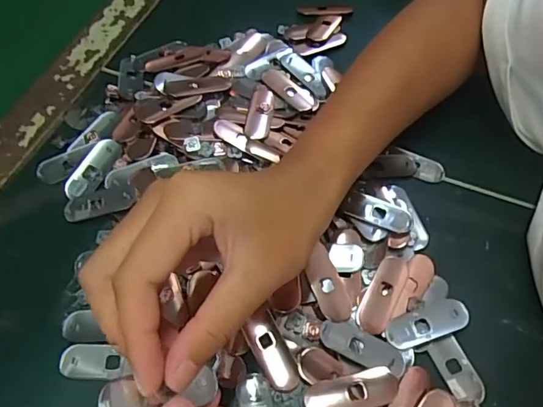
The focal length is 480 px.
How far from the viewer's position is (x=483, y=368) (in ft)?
0.883

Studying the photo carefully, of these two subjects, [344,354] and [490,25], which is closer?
[344,354]

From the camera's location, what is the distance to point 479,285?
296 millimetres

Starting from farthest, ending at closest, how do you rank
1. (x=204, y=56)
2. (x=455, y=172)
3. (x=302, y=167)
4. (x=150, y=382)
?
(x=204, y=56), (x=455, y=172), (x=302, y=167), (x=150, y=382)

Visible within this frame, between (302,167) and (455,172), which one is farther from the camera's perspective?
(455,172)

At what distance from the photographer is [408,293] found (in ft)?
0.945

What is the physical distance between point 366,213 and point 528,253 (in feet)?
0.339

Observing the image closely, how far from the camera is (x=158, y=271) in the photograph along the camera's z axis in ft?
0.600

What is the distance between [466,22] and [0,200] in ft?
1.090

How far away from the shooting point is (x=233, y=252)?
200mm

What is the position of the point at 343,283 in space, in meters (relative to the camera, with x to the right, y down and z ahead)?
(0.043, 0.048, 0.286)

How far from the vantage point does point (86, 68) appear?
38.7 cm

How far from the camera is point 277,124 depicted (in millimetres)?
348

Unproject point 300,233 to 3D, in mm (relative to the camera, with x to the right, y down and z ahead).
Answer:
(13, 14, 215)

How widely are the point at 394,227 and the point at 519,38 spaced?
0.142 m

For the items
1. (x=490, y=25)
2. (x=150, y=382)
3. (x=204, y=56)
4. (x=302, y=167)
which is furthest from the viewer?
(x=204, y=56)

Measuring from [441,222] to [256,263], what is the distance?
0.168 meters

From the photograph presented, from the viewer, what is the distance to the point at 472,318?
0.932 feet

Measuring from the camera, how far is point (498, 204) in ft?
1.080

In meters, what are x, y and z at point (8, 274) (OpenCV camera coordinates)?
(-0.161, 0.043, 0.292)

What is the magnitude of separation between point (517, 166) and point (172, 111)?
0.818 ft

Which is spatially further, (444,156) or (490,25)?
(444,156)

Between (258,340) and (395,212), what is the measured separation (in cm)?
12.0
